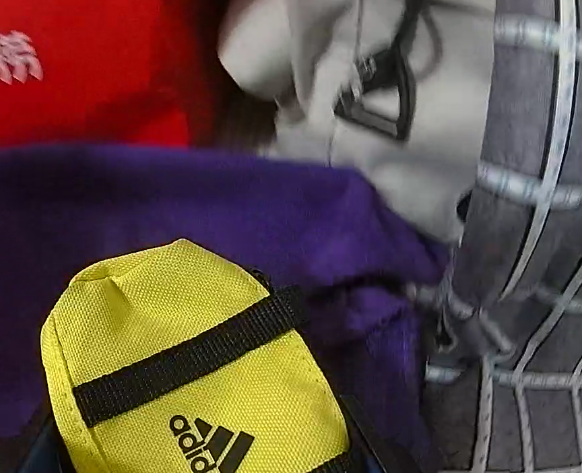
- measured distance the woven yellow pouch located at x=207, y=440 to pixel x=312, y=217: 0.109 m
- line length pixel x=473, y=382 to pixel x=316, y=259: 0.076 m
- the woven yellow pouch located at x=207, y=440 vs pixel x=473, y=382 closest: the woven yellow pouch located at x=207, y=440
- 3D dist pixel x=180, y=135 to pixel x=235, y=308: 0.121 m
- farther one between pixel x=304, y=364 and pixel x=180, y=135: pixel x=180, y=135
